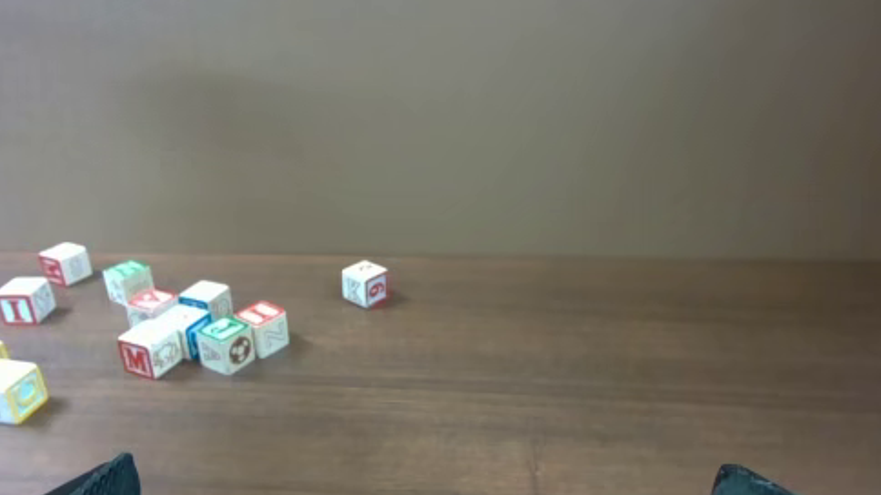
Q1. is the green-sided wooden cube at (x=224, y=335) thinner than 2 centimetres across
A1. No.

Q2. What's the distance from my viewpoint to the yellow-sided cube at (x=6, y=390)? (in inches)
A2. 14.7 inches.

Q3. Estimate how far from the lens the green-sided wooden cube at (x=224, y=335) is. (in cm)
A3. 42.9 centimetres.

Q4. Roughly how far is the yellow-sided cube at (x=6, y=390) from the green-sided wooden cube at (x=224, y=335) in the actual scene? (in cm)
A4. 13.7 centimetres.

